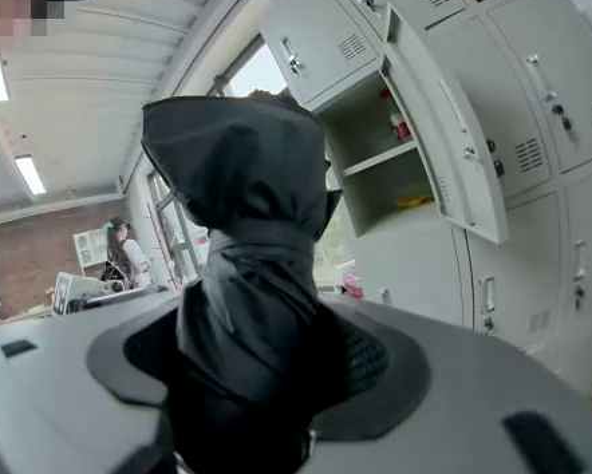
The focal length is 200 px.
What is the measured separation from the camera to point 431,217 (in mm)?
521

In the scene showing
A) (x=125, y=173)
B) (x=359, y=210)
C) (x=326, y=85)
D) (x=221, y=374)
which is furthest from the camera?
(x=125, y=173)

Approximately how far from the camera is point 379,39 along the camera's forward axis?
0.377 metres

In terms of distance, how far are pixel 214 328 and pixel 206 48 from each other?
211.3 cm

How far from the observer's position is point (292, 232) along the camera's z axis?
99 millimetres

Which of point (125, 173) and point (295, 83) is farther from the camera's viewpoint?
point (125, 173)

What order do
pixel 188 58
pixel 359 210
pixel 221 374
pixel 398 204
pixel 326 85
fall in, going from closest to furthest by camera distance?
pixel 221 374
pixel 326 85
pixel 359 210
pixel 398 204
pixel 188 58

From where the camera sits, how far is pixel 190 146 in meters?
0.080

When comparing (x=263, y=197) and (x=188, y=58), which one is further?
(x=188, y=58)

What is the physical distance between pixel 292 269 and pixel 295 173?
4.6 cm

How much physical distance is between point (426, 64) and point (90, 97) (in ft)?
8.778

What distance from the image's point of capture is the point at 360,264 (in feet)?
2.141

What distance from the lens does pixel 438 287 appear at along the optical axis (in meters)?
0.542

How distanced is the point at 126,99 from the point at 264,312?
9.057 ft

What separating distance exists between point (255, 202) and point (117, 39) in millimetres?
2218

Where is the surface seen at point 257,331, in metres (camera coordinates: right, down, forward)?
(-0.015, 0.041, 0.086)

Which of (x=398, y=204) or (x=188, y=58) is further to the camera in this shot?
(x=188, y=58)

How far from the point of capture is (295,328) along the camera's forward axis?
0.307 ft

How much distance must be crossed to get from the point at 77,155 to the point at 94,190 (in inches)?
46.06

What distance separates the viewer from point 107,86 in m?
1.122

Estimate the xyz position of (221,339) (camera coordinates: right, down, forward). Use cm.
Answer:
(-3.0, 4.5, 8.2)

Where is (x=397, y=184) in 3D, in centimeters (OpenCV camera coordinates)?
(44.7, -21.5, 83.5)

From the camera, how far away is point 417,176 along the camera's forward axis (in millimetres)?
781
